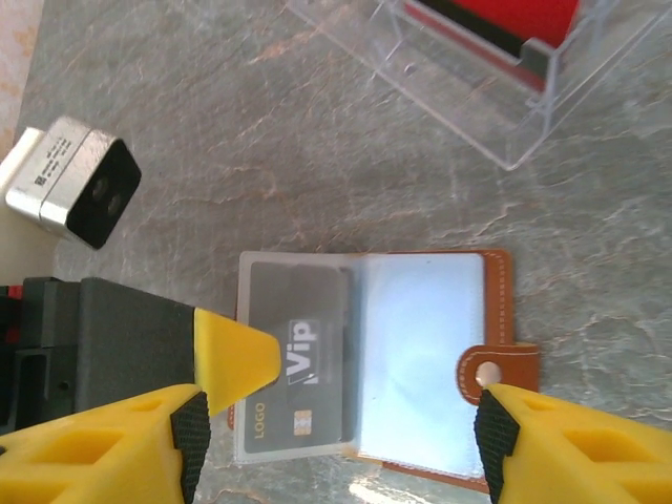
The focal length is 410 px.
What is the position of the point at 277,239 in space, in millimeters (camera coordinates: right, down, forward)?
(-39, -5, 254)

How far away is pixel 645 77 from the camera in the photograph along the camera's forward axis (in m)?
0.17

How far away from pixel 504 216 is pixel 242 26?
0.783 feet

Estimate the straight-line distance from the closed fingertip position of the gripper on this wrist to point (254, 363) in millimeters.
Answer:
58

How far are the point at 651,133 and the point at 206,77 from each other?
0.936 feet

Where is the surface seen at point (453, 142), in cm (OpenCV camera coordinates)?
(5.7, -5.4, 20.7)

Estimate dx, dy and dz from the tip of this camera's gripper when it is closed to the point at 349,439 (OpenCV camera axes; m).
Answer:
(0.004, 0.056, 0.103)

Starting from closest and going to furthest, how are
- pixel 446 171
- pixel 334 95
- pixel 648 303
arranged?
pixel 648 303 < pixel 446 171 < pixel 334 95

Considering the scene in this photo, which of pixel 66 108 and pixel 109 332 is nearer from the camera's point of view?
pixel 109 332

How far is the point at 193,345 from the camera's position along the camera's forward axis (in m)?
0.13

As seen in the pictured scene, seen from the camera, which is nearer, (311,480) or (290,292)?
(290,292)

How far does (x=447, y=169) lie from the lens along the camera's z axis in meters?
0.21

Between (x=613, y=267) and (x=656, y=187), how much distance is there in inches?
1.40

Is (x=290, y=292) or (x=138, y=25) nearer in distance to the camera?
(x=290, y=292)

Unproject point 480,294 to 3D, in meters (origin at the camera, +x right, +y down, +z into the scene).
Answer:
(0.060, 0.020, 0.177)

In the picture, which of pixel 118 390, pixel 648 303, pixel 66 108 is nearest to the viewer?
pixel 118 390

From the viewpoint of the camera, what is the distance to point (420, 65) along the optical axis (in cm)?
22.2

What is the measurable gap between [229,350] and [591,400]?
14.2 cm

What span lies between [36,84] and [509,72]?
52.1 centimetres

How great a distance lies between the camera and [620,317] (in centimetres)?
16.2

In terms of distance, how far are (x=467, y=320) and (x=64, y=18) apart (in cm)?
53.6

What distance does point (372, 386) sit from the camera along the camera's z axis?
19.5 centimetres

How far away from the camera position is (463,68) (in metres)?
0.21

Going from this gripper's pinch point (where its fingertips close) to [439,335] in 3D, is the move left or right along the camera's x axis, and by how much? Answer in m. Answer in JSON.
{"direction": "right", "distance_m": 0.044}

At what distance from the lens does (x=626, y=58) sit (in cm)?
17.5

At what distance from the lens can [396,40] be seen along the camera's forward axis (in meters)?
0.23

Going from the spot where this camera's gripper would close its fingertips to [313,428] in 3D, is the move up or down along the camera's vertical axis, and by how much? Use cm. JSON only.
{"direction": "down", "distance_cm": 5.0}
